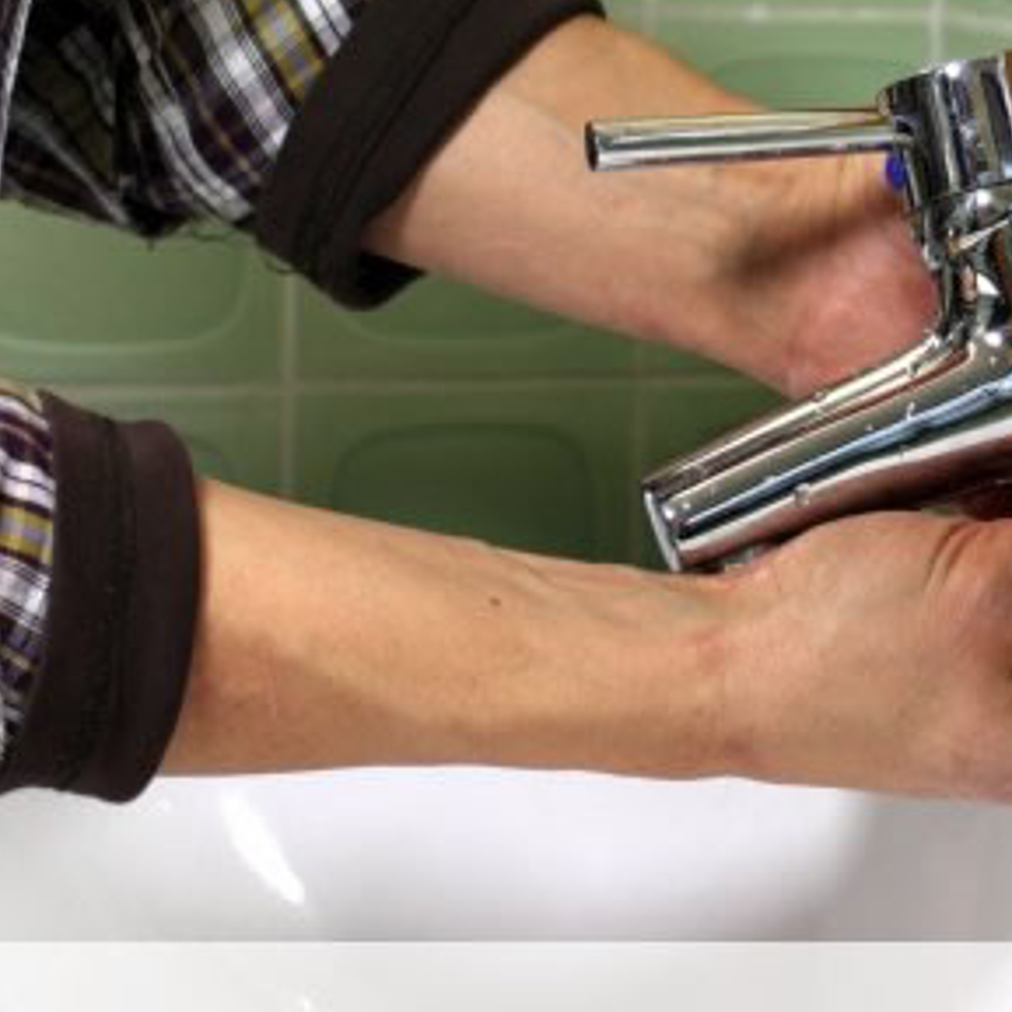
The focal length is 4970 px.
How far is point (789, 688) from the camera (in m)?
1.667
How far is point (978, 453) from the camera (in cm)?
175.5
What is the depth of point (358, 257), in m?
1.974
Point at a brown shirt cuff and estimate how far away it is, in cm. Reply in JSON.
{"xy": [113, 611], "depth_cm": 159.1}
